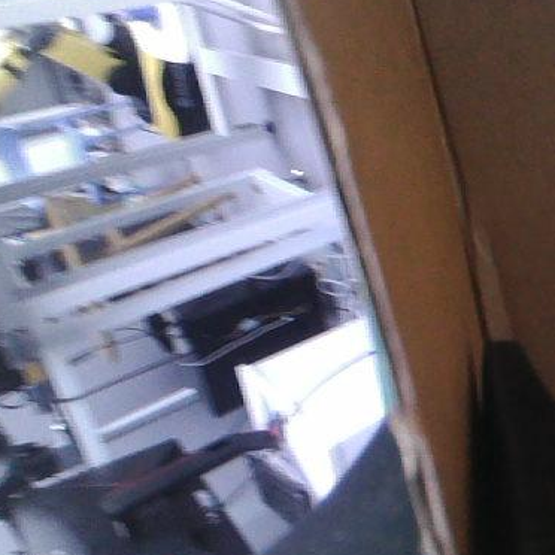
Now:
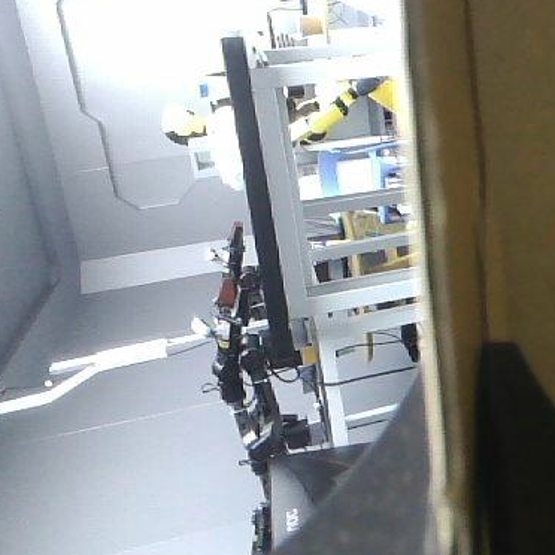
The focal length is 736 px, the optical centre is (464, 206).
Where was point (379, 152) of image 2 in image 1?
[72, 123]
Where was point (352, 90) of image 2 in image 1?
[24, 49]
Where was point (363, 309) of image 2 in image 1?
[92, 306]
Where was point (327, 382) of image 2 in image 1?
[67, 398]
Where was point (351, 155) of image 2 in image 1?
[37, 130]
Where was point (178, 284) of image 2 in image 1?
out of view
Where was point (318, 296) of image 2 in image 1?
[31, 300]
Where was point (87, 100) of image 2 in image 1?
out of view
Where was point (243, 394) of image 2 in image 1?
out of view
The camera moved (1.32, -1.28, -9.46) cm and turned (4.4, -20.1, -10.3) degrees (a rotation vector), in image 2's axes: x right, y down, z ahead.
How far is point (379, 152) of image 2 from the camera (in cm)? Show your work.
Match in image 1: (72, 123)
Lens distortion: small
Corrected for the turn = (72, 123) rotated by (-4.4, 20.1, 10.3) degrees = (375, 147)
Disparity in y = 147 - 152 = -5 px, too small to triangulate
Estimated depth ≈ 439.1 cm
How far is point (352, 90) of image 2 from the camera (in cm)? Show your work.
Match in image 1: (24, 49)
Lens distortion: too large to triangulate
Estimated depth ≈ 324.6 cm
